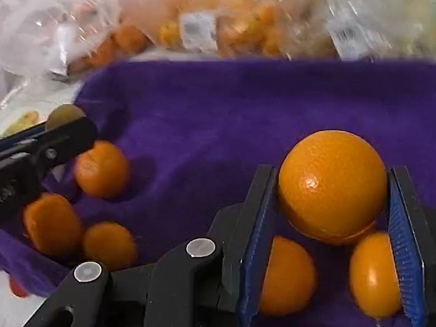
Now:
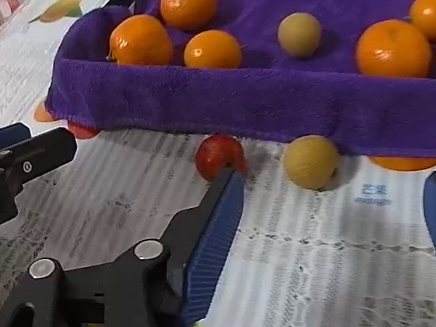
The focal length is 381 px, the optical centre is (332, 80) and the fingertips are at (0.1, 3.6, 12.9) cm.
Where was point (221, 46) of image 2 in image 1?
[113, 245]
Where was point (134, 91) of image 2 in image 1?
[43, 274]
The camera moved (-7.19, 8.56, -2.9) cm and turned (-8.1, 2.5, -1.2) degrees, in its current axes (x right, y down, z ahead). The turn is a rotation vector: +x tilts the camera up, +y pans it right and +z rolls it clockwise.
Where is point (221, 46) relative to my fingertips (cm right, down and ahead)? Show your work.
In image 1: (113, 245)
Lens distortion: too large to triangulate
Estimated depth ≈ 21.0 cm
Right of the camera ≈ -6.4 cm
Down from the camera ≈ -1.9 cm
From the fingertips = (right, down, depth) - fingertips = (-6.4, -1.9, 21.0) - (0.1, 3.6, 12.9) = (-6.5, -5.5, 8.1) cm
Between the fingers? no
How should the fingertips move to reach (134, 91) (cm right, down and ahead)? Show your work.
In image 1: (43, 274)
Lens distortion: too large to triangulate
Estimated depth ≈ 19.2 cm
Right of the camera ≈ -11.1 cm
Down from the camera ≈ 0.6 cm
From the fingertips = (right, down, depth) - fingertips = (-11.1, 0.6, 19.2) - (0.1, 3.6, 12.9) = (-11.2, -3.0, 6.3) cm
Between the fingers? no
